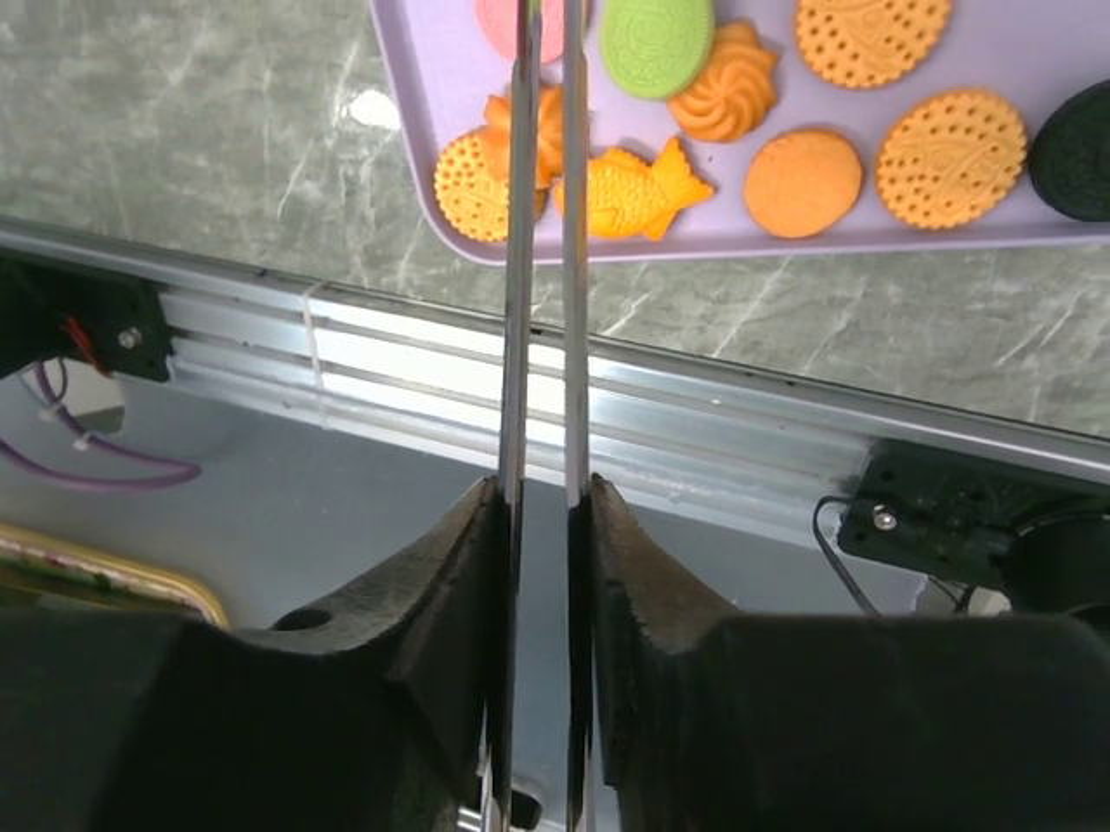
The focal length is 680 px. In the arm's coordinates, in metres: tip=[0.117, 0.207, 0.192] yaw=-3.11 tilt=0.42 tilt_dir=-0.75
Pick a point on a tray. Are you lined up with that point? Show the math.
Tray: at (1034, 51)
Spot straight below the gripper: (684, 238)
Offset right in the picture: about 0.109 m
Offset up in the picture: about 0.074 m
Picture right, in the arm's axes = (cos(yaw), sin(yaw)) = (cos(-3.11), sin(-3.11)) = (-1.000, -0.032)
Picture up, in the arm's axes = (-sin(yaw), cos(yaw)) = (0.032, -1.000)
Move = offset right * picture right + offset up * picture up = 0.109 * (-1.000, -0.032) + 0.074 * (0.032, -1.000) = (-0.107, -0.077) m
Target = tip + move = (0.117, 0.207) + (-0.107, -0.077) = (0.010, 0.130) m
Length of the move = sqrt((-0.107)^2 + (-0.077)^2) = 0.132 m
Lined up (within 0.02 m)? 0.132 >= 0.02, so no
